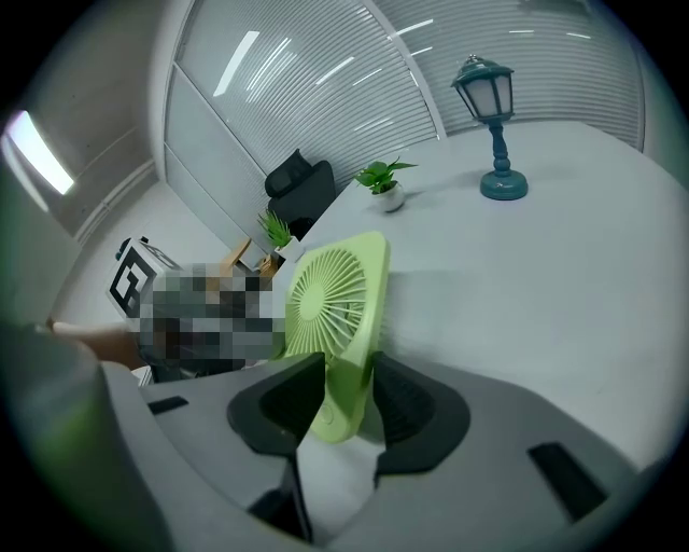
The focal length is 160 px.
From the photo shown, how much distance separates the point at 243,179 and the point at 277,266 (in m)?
0.805

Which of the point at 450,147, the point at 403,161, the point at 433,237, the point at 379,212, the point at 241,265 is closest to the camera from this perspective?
the point at 433,237

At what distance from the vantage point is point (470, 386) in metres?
0.086

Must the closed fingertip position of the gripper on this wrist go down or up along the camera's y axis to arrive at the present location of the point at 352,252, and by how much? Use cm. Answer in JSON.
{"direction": "up", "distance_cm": 6.9}

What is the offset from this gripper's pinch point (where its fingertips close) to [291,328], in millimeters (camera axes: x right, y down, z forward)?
(-45, -1, 38)

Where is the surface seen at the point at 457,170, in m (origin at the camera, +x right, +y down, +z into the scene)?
(0.234, -0.216, 0.272)

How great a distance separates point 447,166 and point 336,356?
44.1 centimetres

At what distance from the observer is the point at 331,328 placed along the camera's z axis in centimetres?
11.8

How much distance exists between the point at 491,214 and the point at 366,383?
240 mm

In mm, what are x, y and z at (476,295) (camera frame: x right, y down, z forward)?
(118, 21, 124)

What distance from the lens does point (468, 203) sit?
19.8 centimetres

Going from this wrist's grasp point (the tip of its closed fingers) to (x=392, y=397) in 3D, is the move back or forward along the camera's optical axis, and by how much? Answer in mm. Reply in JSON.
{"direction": "back", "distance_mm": 37}

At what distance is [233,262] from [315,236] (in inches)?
43.10

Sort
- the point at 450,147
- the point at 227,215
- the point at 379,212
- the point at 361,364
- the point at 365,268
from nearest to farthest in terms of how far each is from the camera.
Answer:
the point at 361,364
the point at 365,268
the point at 379,212
the point at 450,147
the point at 227,215

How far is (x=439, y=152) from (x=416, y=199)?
11.83 inches

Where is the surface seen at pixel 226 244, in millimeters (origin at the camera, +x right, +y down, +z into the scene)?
(-2100, -509, 2456)

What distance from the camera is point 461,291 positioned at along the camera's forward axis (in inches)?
5.32

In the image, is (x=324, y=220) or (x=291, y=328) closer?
(x=291, y=328)

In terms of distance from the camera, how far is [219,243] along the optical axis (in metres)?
2.413

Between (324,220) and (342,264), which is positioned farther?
(324,220)

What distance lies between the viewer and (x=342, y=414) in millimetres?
92

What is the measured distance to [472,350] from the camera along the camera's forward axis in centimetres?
10.1

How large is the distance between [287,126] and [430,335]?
1.091 meters

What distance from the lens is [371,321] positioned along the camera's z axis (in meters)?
0.104

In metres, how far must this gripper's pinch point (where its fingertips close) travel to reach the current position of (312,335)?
0.028

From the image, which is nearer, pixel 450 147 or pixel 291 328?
pixel 291 328

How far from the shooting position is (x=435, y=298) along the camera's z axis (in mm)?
147
